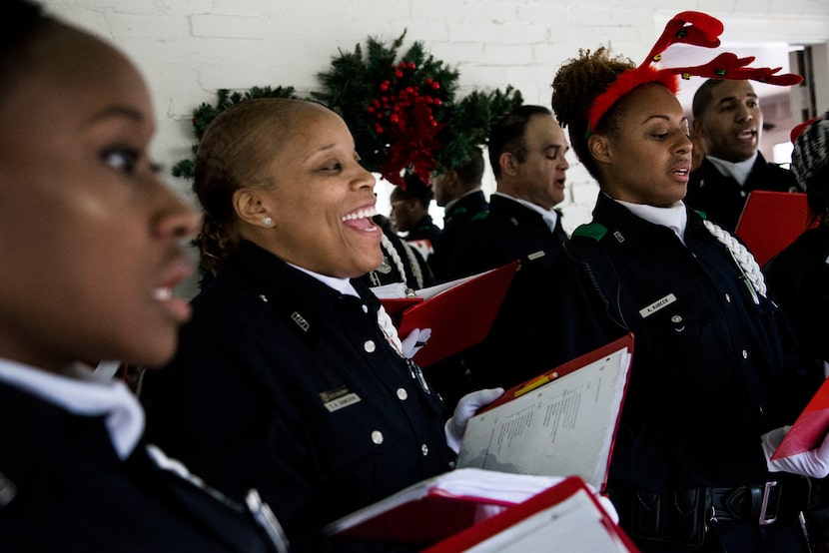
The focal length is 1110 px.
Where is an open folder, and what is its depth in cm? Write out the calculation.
Position in the image: (440, 506)
Edge pixels: (323, 532), (560, 478)
Span in the image = √((560 - 323)² + (532 - 478)²) = 243 px
Physical span ≈ 27.9 cm
Distance from the camera = focal length × physical span / span in the image = 1110 × 27.9 / 243 = 127.4 cm
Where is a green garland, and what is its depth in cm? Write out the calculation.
Position in the image: (389, 109)
Edge pixels: (200, 106), (520, 103)
Span in the image = √((520 - 200)² + (106 - 103)²) = 320 px
Physical span ≈ 79.7 cm
Distance from the camera = focal length × physical span / span in the image = 1110 × 79.7 / 320 = 276.5 cm
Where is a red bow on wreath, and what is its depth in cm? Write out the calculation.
Position in the image: (407, 125)
Edge pixels: (403, 62), (405, 189)
Span in the image = √((405 - 403)² + (189 - 62)²) = 127 px
Physical span ≈ 31.2 cm
Distance from the camera = focal length × physical span / span in the image = 1110 × 31.2 / 127 = 272.7 cm
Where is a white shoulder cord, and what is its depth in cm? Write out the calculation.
Position in the image: (740, 259)
Edge pixels: (707, 220), (765, 294)
Span in the image = √((765 - 707)² + (294 - 220)²) = 94 px
Physical span ≈ 15.9 cm
Distance from the camera = focal length × physical span / span in the image = 1110 × 15.9 / 94 = 187.8 cm
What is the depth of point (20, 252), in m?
1.069
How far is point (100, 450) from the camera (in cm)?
111.4
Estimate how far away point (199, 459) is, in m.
1.346
